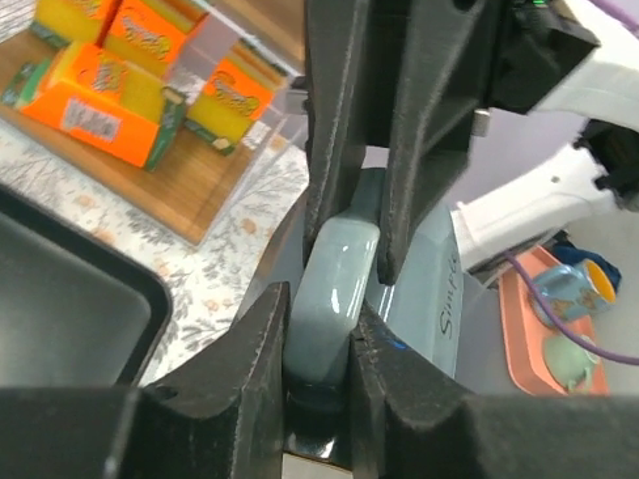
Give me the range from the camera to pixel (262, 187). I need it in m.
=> approx. 0.690 metres
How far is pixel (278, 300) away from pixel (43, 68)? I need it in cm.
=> approx. 52.7 centimetres
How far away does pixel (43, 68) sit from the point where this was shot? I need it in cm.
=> approx. 53.1 centimetres
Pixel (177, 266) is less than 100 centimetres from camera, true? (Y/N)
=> Y
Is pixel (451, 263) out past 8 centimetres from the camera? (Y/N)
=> Y
